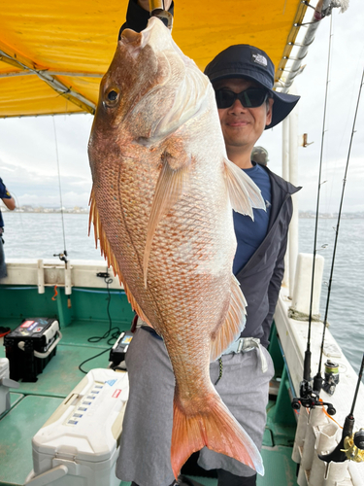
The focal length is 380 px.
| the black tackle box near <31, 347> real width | 13 inches. |
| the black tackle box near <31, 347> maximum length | 18 inches. |
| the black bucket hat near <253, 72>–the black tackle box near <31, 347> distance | 85 inches. |
